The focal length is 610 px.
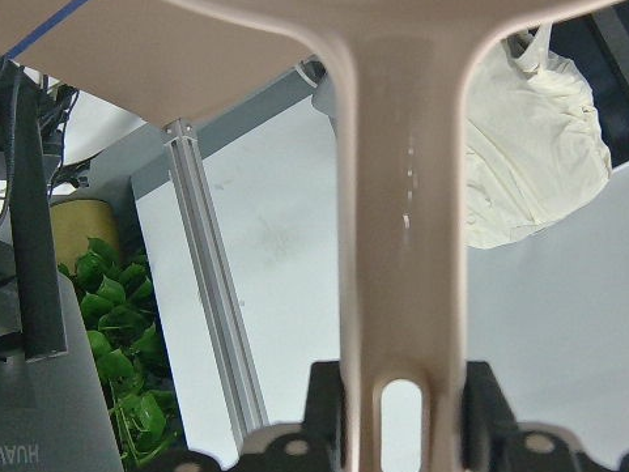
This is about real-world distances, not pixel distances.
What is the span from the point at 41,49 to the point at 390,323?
1.851 ft

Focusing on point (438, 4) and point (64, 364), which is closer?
point (438, 4)

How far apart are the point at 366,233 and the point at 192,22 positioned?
0.531 m

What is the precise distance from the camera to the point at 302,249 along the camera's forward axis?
72.51 inches

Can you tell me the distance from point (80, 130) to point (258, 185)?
114.9 centimetres

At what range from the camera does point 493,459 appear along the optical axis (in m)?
0.117

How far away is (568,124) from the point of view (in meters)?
1.473

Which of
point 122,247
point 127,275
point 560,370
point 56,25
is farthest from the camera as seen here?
point 122,247

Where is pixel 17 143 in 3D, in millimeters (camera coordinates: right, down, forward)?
(-325, -102, 697)

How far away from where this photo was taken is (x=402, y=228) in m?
0.145

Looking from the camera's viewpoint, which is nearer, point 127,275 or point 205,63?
point 205,63

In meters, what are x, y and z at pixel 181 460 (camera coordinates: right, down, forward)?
(-0.022, 0.038, 0.104)

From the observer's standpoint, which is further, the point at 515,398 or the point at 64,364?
the point at 515,398

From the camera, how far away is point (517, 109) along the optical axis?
4.937ft

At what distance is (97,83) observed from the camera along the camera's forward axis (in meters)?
0.662

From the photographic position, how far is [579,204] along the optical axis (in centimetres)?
155.5

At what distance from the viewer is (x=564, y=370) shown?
157.3 centimetres

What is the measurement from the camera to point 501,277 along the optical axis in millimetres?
1723

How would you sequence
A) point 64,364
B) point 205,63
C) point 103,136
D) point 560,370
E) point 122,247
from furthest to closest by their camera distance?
1. point 122,247
2. point 560,370
3. point 103,136
4. point 64,364
5. point 205,63

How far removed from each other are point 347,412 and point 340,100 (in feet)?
0.245

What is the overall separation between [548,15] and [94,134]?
2.648 ft

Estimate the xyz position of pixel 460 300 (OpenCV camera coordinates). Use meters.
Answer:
(0.035, 0.015, 0.143)
